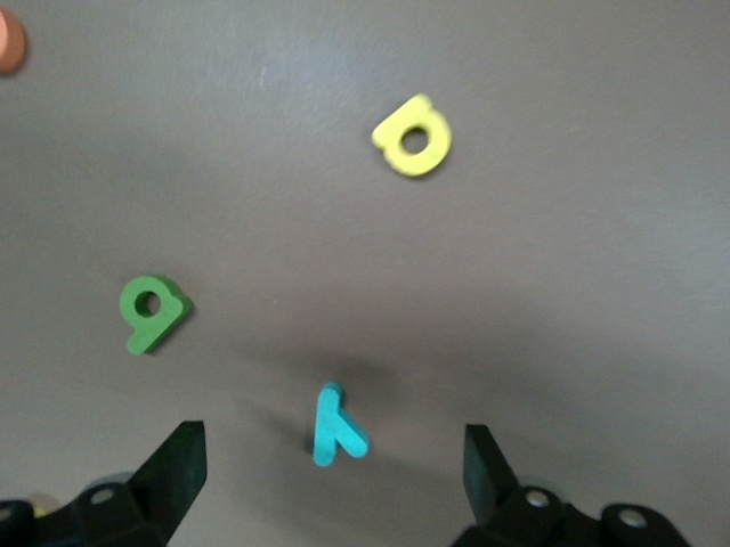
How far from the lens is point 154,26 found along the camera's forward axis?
173 mm

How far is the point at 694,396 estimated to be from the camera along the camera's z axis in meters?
0.18

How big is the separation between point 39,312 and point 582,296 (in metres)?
0.23

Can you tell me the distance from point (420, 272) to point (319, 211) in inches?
1.88

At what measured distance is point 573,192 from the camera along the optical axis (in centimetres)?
17.1

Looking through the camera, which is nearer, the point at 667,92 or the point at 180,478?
the point at 180,478

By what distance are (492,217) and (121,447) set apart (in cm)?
19.2

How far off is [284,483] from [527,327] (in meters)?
0.13

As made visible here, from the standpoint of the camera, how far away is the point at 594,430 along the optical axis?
18.4 cm

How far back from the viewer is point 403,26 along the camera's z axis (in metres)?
0.17

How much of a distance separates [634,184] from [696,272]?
0.143 ft

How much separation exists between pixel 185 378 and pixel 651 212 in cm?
20.4

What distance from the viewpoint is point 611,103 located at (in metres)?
0.17

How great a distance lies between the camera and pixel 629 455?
185 mm

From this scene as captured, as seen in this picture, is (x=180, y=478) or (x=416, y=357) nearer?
(x=180, y=478)

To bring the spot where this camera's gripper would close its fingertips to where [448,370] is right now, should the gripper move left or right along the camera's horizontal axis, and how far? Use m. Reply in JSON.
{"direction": "right", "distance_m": 0.045}

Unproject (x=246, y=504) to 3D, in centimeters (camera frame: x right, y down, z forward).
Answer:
(-5.5, 10.4, 19.9)

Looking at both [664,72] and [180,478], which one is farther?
[664,72]

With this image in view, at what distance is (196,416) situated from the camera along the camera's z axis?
0.19 m

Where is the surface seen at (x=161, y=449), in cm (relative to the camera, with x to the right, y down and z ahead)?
(-6.1, 5.1, 12.9)

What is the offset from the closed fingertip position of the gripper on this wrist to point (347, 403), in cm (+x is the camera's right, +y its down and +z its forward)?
(0.2, -0.4, 2.5)

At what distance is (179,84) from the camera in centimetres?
17.5

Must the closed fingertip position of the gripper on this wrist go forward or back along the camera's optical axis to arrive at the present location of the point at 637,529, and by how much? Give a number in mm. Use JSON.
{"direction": "back", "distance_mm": 71}

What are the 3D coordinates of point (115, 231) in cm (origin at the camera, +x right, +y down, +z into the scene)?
(-10.6, -1.8, 18.5)

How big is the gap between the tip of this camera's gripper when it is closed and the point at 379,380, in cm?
3.2
